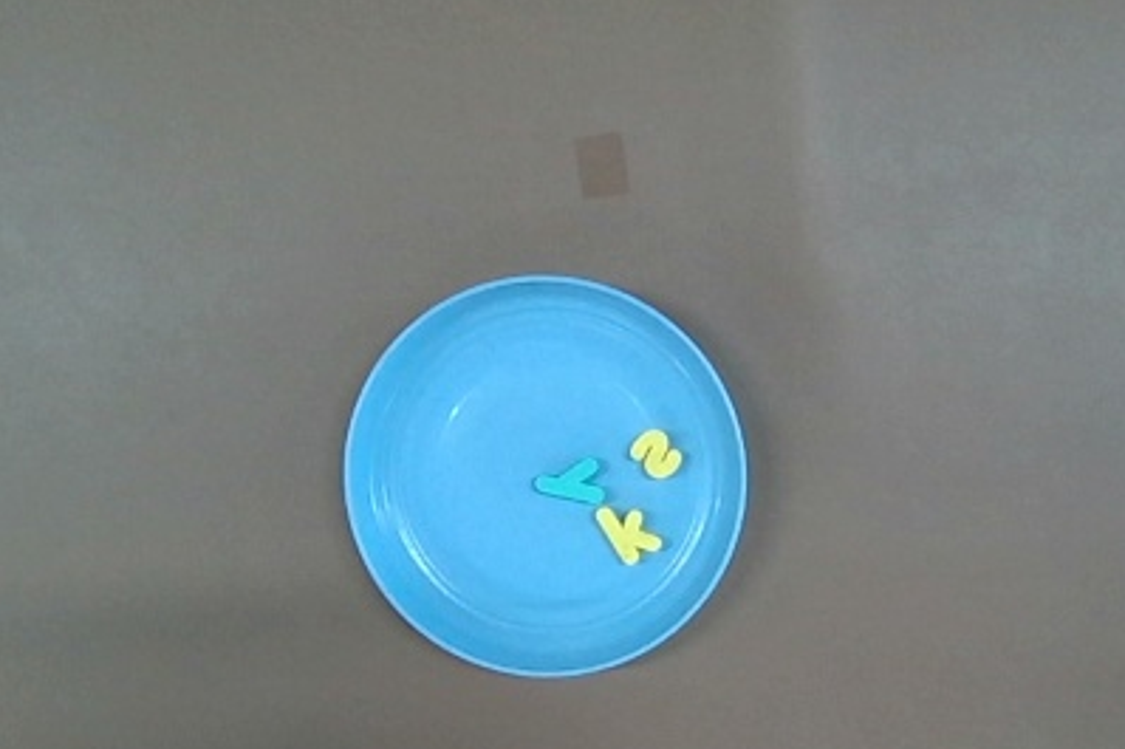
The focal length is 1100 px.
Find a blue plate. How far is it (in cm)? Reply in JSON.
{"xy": [532, 377], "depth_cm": 55.1}
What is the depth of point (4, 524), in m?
0.564
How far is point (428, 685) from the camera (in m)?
0.577
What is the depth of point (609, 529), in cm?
55.9
